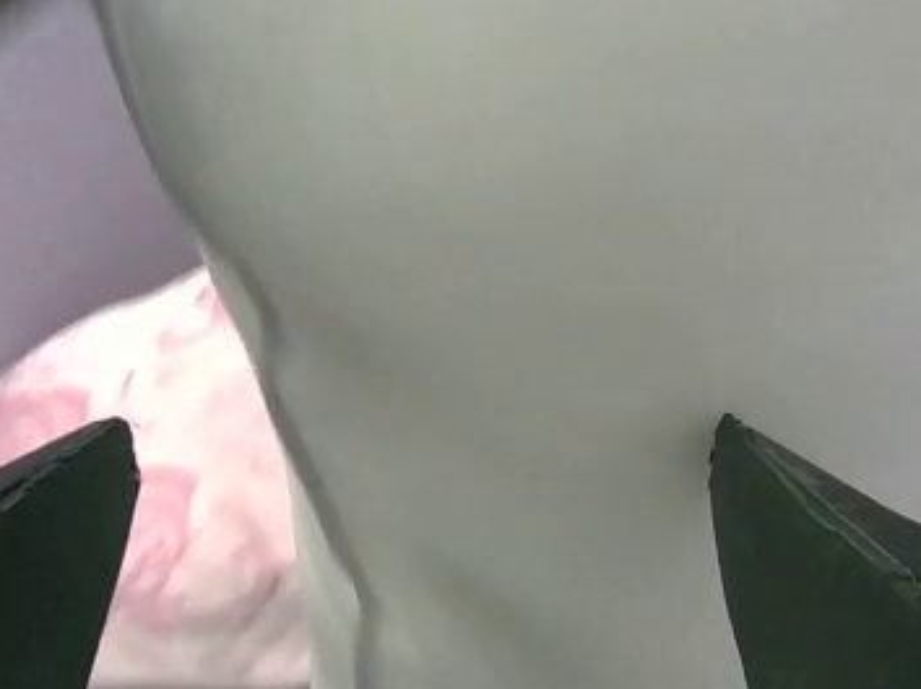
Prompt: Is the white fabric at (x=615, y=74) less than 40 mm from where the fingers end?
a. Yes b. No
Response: b.

